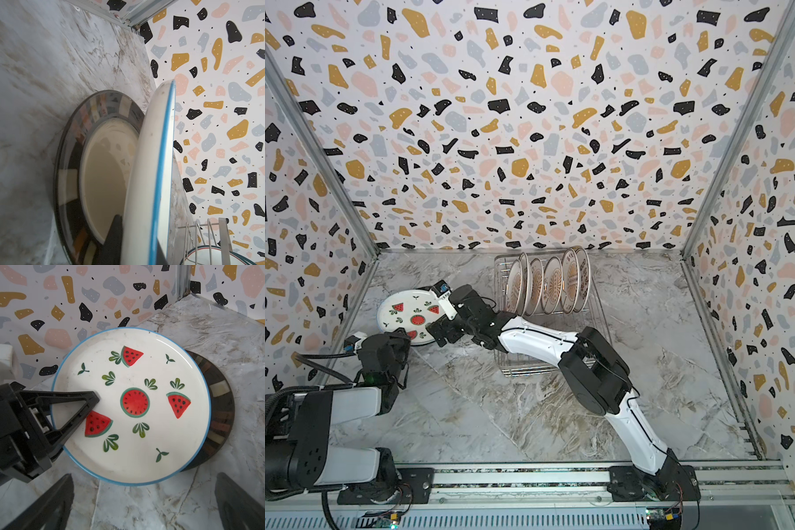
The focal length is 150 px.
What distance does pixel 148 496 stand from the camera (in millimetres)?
204

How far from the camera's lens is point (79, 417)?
7.07 inches

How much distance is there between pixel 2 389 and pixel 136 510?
0.197m

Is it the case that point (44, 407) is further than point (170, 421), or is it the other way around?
point (170, 421)

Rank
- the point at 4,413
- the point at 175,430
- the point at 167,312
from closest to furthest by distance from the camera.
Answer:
the point at 4,413, the point at 175,430, the point at 167,312

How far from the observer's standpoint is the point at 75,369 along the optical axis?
0.214 m

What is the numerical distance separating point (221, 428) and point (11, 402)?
0.243m

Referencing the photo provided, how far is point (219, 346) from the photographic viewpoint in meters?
0.313

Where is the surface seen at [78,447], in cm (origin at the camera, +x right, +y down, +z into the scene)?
(-6.0, 5.4, 17.5)

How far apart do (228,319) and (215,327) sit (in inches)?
1.67

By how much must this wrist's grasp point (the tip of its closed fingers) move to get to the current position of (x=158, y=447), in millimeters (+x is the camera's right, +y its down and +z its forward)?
(27, 9, 88)

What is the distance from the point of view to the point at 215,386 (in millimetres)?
242

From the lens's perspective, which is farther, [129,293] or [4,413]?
[129,293]

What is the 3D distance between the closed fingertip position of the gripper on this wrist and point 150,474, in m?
0.080

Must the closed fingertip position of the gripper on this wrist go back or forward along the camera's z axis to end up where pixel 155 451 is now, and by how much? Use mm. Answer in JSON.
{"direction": "forward", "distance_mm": 86}

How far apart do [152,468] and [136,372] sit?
12.6cm

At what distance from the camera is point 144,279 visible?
418 millimetres

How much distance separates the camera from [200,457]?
189mm

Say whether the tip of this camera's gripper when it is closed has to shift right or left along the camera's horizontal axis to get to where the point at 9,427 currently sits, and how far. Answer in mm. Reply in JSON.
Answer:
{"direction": "left", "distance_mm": 99}

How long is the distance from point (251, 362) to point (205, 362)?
3.99 inches

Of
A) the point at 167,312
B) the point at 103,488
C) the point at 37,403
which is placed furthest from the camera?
the point at 167,312

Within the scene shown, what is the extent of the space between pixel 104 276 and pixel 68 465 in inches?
15.74

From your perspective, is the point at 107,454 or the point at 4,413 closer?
the point at 4,413

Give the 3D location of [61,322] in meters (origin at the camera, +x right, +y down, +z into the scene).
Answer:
(-0.174, -0.173, 0.382)

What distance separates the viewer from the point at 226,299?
393 millimetres

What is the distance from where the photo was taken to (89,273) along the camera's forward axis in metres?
0.350

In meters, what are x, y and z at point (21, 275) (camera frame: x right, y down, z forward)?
(-0.211, -0.219, 0.302)
